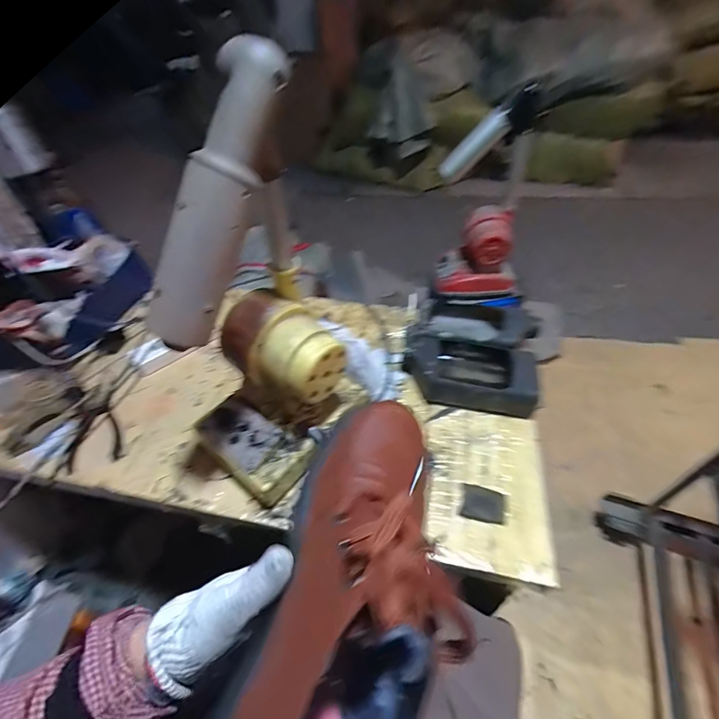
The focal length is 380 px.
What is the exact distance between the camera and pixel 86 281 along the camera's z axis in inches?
30.47

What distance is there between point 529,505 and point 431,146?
82.46 inches

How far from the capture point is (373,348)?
2.356 feet

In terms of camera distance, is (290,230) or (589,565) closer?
(589,565)

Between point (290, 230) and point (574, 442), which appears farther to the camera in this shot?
point (290, 230)

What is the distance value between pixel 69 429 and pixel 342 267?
114.0 centimetres

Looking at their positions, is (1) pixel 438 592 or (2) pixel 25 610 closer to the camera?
(1) pixel 438 592

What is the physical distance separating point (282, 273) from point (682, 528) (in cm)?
101.8

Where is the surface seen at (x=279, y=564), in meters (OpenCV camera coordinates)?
(-0.052, 0.132, 0.246)

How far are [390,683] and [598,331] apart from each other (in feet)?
5.295

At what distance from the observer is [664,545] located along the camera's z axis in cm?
89.0

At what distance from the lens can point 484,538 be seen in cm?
49.0

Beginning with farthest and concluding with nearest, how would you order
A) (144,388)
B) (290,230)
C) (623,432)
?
(290,230), (623,432), (144,388)

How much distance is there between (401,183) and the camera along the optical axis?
7.695 feet

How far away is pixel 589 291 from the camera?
1.737 metres

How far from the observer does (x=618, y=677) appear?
30.11 inches

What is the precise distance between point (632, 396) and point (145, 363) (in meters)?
1.445

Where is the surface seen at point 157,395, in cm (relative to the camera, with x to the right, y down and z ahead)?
(-35.6, 6.3, 67.1)

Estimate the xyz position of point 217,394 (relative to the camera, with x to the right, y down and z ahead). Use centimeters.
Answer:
(-25.1, 6.2, 67.4)

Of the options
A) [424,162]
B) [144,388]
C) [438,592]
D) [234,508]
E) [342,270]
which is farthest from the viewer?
[424,162]

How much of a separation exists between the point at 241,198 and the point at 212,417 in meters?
0.324

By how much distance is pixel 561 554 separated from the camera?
92.2 centimetres

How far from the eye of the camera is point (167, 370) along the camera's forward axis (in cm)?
71.7
